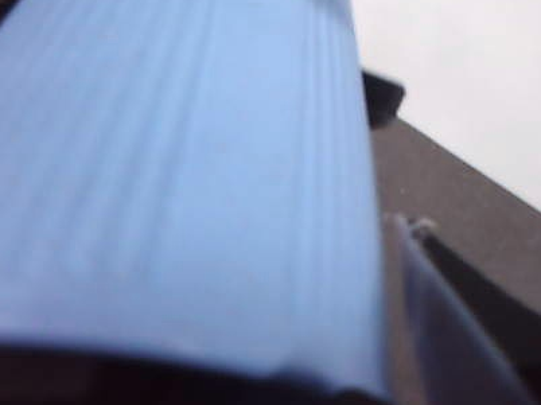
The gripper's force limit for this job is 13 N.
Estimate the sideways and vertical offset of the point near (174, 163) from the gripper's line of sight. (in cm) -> Left by 1.9 cm, up by 4.3 cm.
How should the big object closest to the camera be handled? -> Gently, with a light grip.
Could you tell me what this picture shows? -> It is a blurry close-up of a light blue object with ridged lines, with dark parts around it and a grey-brown surface and a white area behind.
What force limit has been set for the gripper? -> The gripper's force limit is 13 N.
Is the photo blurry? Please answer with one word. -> Yes
